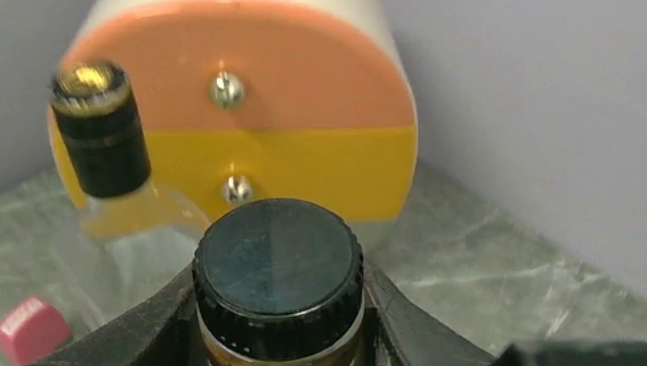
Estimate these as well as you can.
Prompt: How far from the camera would you say the wine bottle at <278, 266> is? I need it in inches.
Response: The wine bottle at <278, 266> sits about 4.1 inches away.

Prompt: In this photo, does point <511, 193> lie less than 10 inches from the point the shot was taken from?
Response: Nope

Prompt: Distance of point <555, 11> from the lens? I need it in inches.
Response: 17.2 inches from the camera.

Prompt: Which is at a greater distance from the camera, point <626, 29> or point <101, 35>?
Response: Point <626, 29> is farther.

Prompt: How far is point <101, 35> to the wine bottle at <278, 266>? I need it in inches.
Response: 9.7 inches

Prompt: How far back from the lens is point <489, 12>? I need it in inches.
Response: Depth: 18.7 inches.

